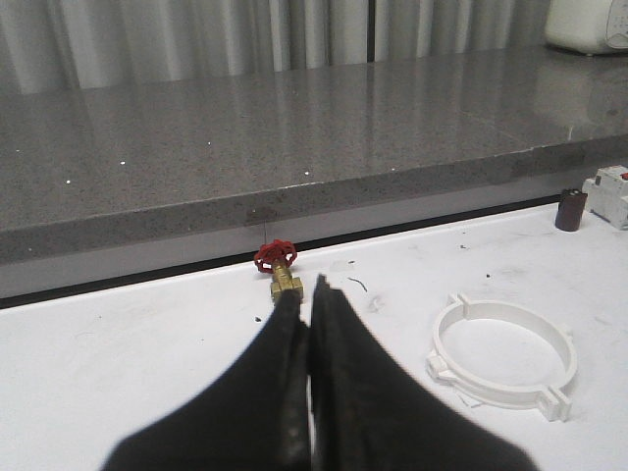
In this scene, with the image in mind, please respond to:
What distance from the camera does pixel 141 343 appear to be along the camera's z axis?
0.490 metres

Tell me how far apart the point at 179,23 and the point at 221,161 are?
572 mm

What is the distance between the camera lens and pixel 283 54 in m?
1.166

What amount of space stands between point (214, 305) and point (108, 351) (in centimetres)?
11.4

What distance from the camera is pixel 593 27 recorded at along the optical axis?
110.2 centimetres

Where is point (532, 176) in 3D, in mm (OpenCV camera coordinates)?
(304, -53, 677)

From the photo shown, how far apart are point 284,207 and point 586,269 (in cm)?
36.5

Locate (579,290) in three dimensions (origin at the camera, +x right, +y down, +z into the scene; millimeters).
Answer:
(293, 85, 537)

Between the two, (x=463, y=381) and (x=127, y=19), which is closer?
(x=463, y=381)

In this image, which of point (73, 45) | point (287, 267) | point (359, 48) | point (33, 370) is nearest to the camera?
point (33, 370)

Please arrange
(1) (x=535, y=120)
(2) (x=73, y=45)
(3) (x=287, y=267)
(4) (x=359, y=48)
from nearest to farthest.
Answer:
1. (3) (x=287, y=267)
2. (1) (x=535, y=120)
3. (2) (x=73, y=45)
4. (4) (x=359, y=48)

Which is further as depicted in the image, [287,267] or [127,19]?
[127,19]

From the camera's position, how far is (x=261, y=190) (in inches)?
22.75

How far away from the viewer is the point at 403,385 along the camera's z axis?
0.078 m

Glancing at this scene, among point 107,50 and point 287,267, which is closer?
point 287,267

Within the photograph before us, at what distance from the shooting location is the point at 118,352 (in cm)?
48.2

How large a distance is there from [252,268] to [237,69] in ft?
2.301

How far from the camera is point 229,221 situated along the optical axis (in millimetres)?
584

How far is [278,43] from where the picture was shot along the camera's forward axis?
1146 millimetres

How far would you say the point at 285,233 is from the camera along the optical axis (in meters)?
0.619

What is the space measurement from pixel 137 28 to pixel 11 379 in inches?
33.43

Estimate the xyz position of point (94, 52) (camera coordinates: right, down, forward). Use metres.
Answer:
(-0.468, -0.343, 1.031)

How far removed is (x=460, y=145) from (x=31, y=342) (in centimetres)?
57.3
